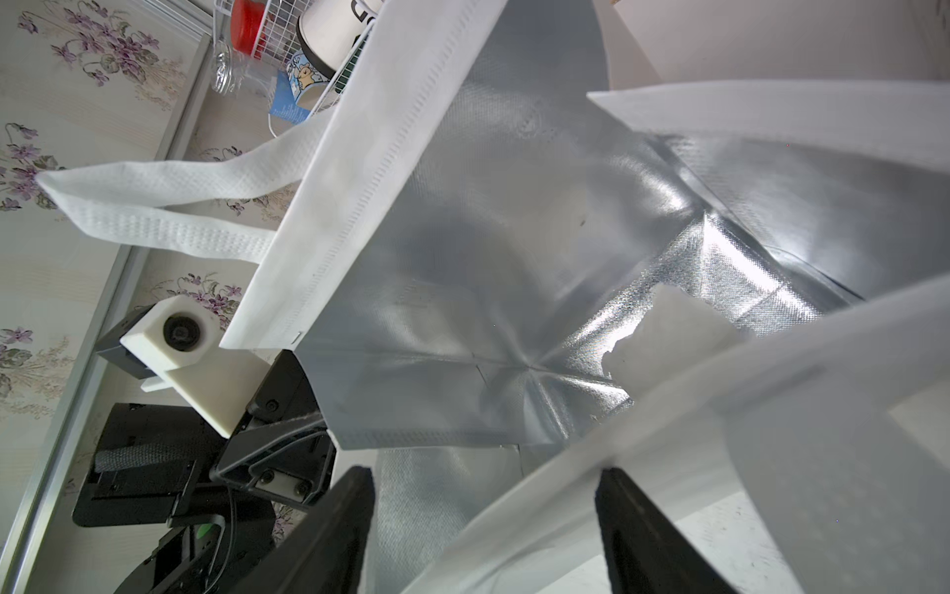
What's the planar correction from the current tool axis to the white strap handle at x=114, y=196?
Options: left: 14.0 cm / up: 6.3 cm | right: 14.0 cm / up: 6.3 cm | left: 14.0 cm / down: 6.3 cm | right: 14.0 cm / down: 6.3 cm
left: 14.0 cm / up: 6.3 cm
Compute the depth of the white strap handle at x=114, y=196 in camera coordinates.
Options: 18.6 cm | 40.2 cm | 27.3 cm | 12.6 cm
12.6 cm
